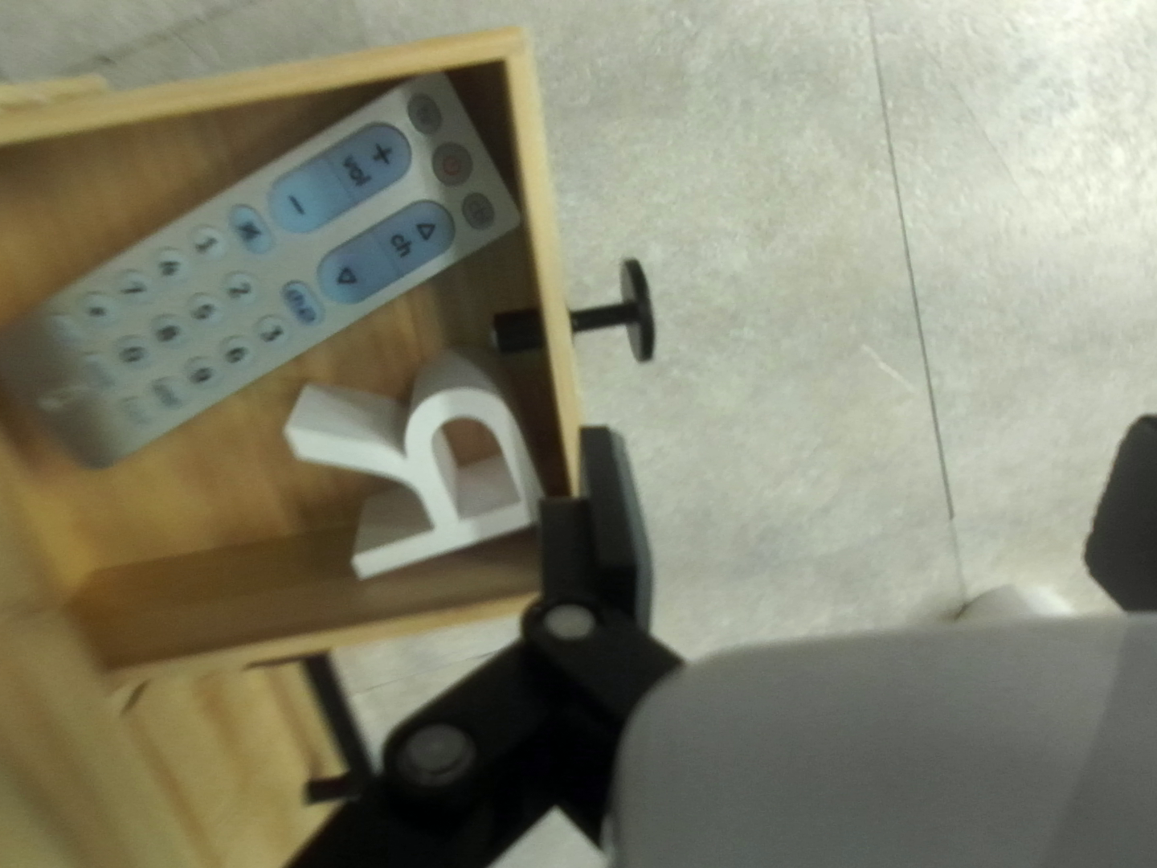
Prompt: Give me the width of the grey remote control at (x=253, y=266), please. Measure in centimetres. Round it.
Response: 5 centimetres, roughly.

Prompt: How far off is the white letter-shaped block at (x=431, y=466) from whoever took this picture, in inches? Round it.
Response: Looks like 10 inches.

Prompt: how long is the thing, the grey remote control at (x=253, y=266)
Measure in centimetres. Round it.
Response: I'd put the grey remote control at (x=253, y=266) at 15 centimetres.

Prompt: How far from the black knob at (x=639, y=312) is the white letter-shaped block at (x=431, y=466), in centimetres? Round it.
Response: About 7 centimetres.

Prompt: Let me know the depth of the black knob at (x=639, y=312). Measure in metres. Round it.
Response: About 0.25 metres.

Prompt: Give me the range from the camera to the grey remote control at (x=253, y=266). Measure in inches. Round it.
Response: 9 inches or so.

